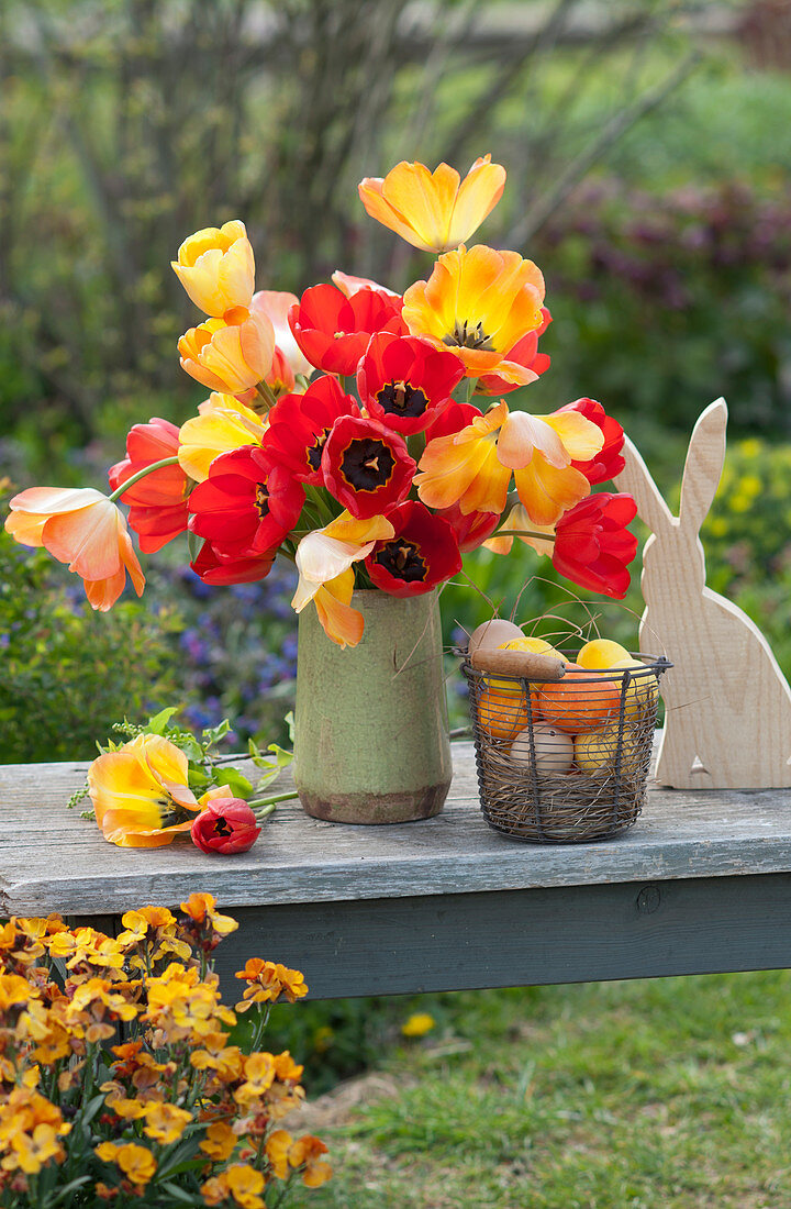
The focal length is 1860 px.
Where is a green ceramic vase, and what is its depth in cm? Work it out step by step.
Location: (372, 716)
Opposite edges: (365, 822), (381, 592)
Size in the image = √((381 - 365)² + (822 - 592)²) = 231 px
Actual size ≈ 16.4 cm
Distance from the camera = focal length · actual size / size in the image = 1860 · 16.4 / 231 = 132.1 cm
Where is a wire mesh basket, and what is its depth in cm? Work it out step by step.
Location: (561, 744)
Opposite edges: (479, 650), (622, 831)
Size in the image = √((622 - 479)² + (831 - 650)²) = 231 px
Actual size ≈ 15.6 cm
Distance from the camera = focal length · actual size / size in the image = 1860 · 15.6 / 231 = 125.6 cm
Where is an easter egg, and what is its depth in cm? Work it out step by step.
Location: (580, 700)
Opposite edges: (538, 702), (620, 699)
Size in the image = √((620 - 538)² + (702 - 699)²) = 82 px
Actual size ≈ 5.5 cm
Distance from the camera = focal length · actual size / size in the image = 1860 · 5.5 / 82 = 124.8 cm
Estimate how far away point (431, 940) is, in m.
1.28
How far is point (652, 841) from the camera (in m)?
1.28
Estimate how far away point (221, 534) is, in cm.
125.0
